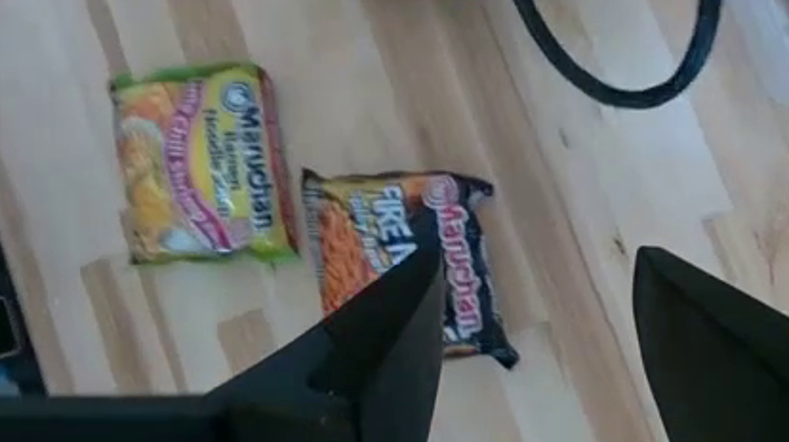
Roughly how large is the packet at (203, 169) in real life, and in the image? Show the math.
Real size ~ 12.5 cm
Edges: (192, 68), (213, 258)
Size in the image = sqrt((213 - 192)**2 + (258 - 68)**2) = 191 px
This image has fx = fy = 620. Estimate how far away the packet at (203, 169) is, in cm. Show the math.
Depth = focal length * real size / size in the image = 620 * 12.5 / 191 = 40.6 cm
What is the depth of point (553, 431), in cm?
39.0
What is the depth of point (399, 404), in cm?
7.3
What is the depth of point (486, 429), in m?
0.396
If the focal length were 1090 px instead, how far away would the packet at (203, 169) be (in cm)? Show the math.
Depth = focal length * real size / size in the image = 1090 * 12.5 / 191 = 71.3 cm
